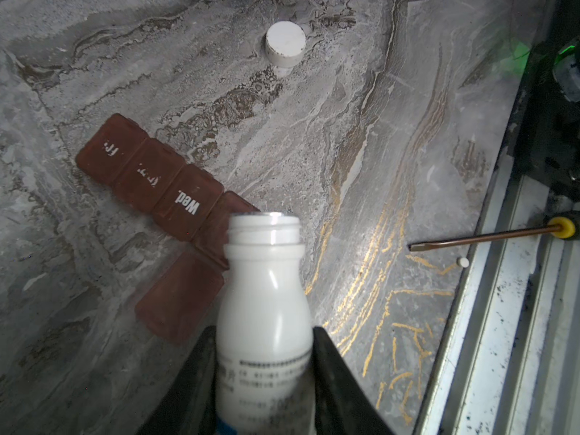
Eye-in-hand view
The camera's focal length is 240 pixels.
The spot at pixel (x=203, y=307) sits 12.1 centimeters from the camera.
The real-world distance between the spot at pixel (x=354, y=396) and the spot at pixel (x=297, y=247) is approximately 4.0 centimeters.
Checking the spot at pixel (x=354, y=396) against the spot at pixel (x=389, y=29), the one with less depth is the spot at pixel (x=354, y=396).
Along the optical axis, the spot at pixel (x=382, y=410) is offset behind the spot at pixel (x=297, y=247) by 7.7 centimeters.
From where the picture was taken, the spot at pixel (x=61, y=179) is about 15.0 centimeters away.
